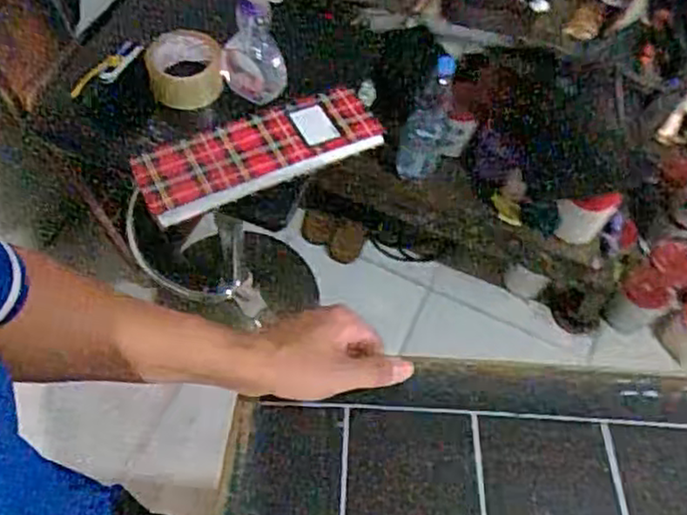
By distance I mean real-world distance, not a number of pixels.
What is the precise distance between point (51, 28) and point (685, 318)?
151.7 centimetres

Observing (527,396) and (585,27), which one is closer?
(527,396)

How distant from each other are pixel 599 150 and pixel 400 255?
514mm

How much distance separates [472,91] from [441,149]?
15.6cm

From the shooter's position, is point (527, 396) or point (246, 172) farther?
point (246, 172)

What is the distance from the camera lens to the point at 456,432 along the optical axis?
550 mm

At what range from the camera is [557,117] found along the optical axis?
136.4 centimetres

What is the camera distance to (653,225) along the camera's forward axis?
66.24 inches

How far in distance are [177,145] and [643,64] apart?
82.6 centimetres

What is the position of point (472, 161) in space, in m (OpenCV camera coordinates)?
(0.281, -0.211, 1.517)

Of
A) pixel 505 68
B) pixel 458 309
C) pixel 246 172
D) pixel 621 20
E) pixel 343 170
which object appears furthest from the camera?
pixel 458 309

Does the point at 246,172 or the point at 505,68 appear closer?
the point at 246,172

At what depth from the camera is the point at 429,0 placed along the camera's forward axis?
1215mm

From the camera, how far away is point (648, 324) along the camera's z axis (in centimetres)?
163.5

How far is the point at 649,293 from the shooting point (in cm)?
169.1

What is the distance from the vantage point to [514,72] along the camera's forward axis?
1348 mm

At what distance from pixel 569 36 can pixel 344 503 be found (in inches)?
38.37

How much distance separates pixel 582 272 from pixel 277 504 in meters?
1.278

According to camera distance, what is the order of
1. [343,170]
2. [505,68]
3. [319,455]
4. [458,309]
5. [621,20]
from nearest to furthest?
[319,455]
[621,20]
[505,68]
[343,170]
[458,309]

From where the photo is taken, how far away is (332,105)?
91.4cm

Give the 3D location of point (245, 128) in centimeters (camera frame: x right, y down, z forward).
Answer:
(-12.5, -16.6, 87.9)

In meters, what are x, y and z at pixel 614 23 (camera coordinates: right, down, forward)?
(0.453, -0.394, 1.159)

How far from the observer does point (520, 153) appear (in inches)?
58.19
